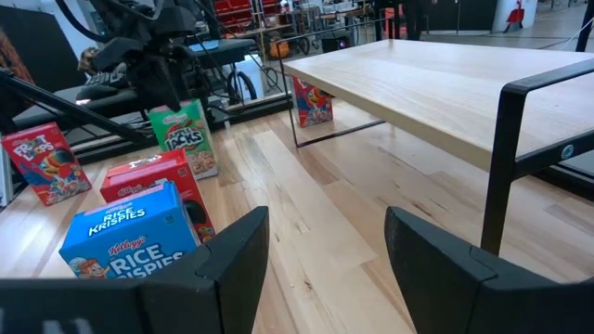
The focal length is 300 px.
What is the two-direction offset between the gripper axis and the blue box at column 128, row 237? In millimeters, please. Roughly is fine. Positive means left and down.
[129, 59]
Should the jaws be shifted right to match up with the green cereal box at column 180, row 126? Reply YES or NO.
NO
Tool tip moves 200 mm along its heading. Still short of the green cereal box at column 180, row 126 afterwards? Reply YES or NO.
YES
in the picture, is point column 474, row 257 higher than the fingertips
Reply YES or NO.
NO
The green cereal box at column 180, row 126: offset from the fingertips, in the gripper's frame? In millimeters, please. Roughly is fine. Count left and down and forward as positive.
[198, 44, 359]
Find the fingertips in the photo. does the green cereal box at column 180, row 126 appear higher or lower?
higher
